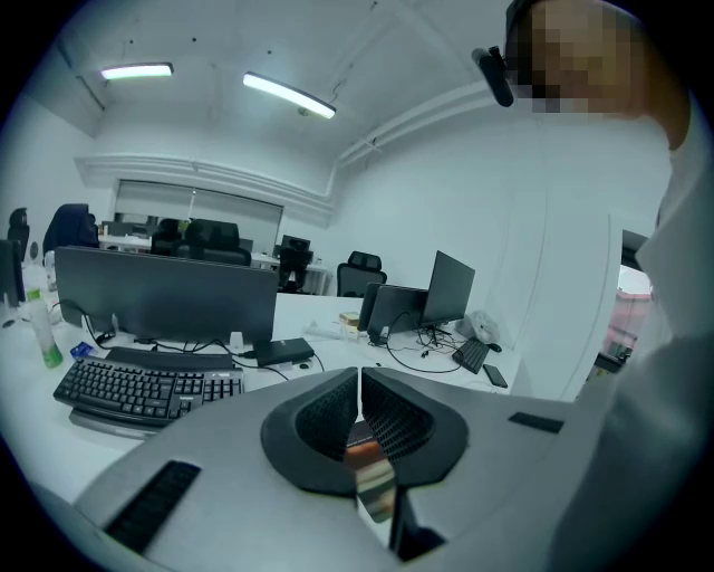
Tell me the distance from the camera to the spot at (401, 267). Reply in plain English.
The spot at (401, 267) sits about 6.4 ft away.
Need depth of the spot at (446, 314) from the camera. Reply in plain English.
It's 3.0 ft away.
Not the pixel distance, the real one: how far is the spot at (401, 267) from the spot at (288, 226)? Reply in plain English.
About 8.2 ft, straight-line.
Which is closest to the camera between the spot at (301, 277) and the spot at (398, 278)? Reply in plain English.
That's the spot at (398, 278).
Work out how far the spot at (330, 209) is from the spot at (398, 278). Reply in plain English.
Around 8.2 ft.
Given the spot at (262, 180) and the spot at (330, 209), return the one closer to the camera. Reply in plain English.
The closer one is the spot at (262, 180).
